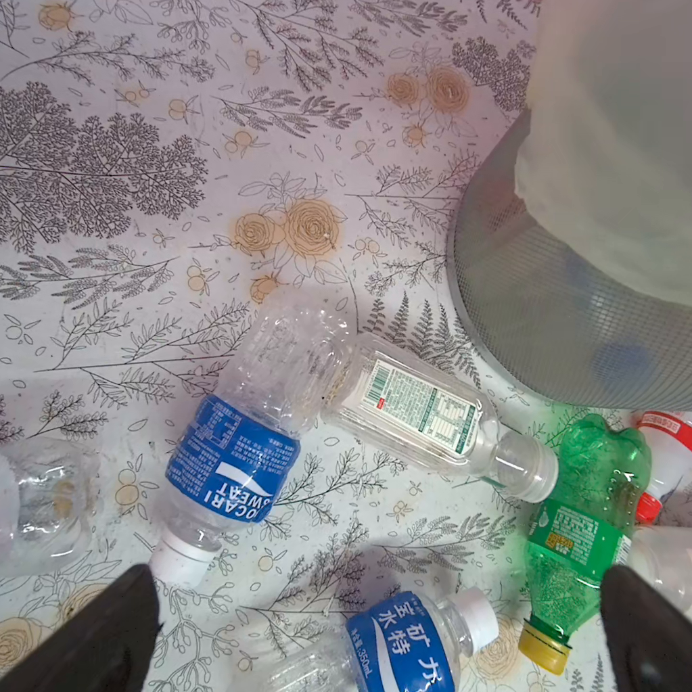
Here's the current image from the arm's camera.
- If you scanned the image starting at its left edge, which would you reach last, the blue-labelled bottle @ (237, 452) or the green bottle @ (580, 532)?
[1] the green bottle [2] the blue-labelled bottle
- 1
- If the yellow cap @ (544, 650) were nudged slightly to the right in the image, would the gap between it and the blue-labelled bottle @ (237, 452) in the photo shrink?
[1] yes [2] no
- 2
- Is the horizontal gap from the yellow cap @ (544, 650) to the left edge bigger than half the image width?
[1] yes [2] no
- 1
